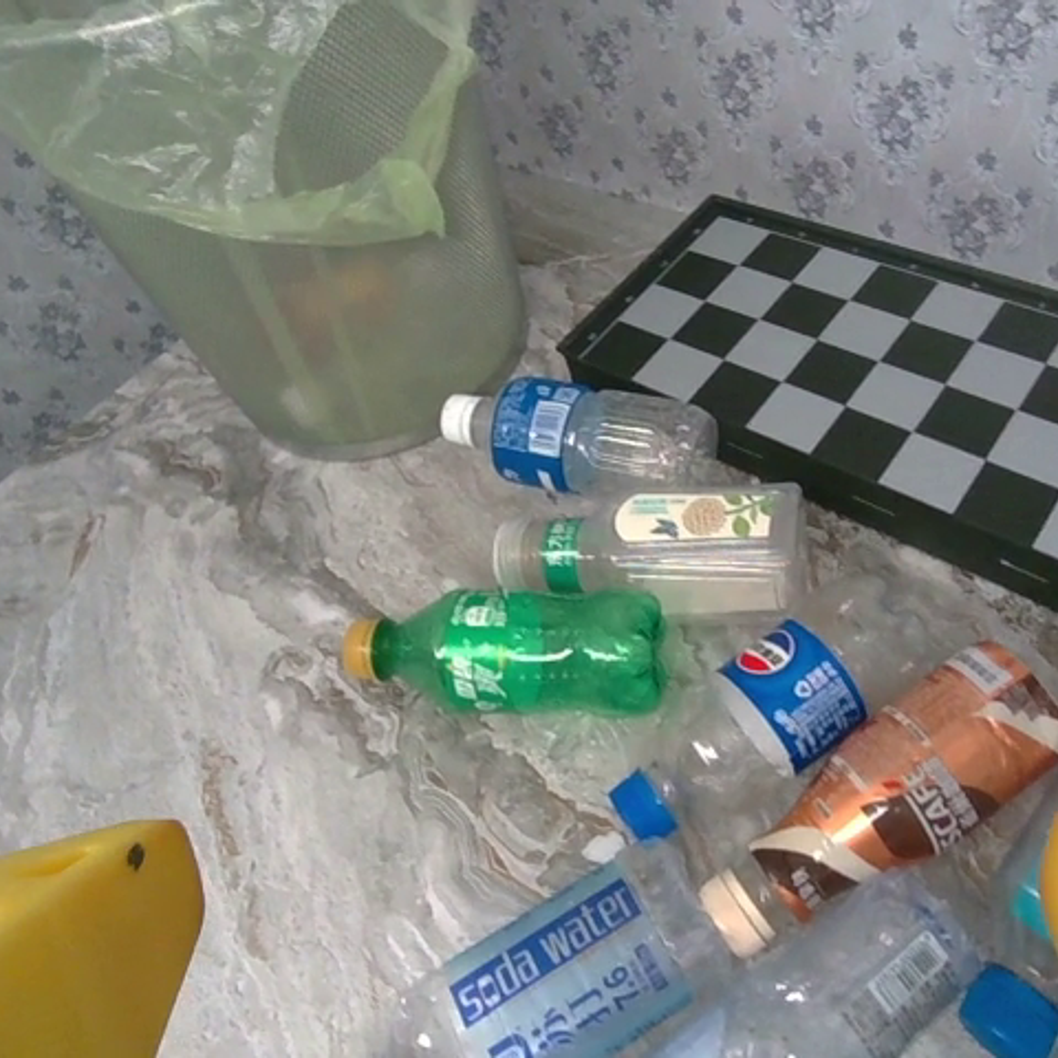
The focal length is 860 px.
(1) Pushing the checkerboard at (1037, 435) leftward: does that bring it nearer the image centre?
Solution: Yes.
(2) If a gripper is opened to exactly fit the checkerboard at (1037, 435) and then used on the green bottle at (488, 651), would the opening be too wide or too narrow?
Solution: Too wide.
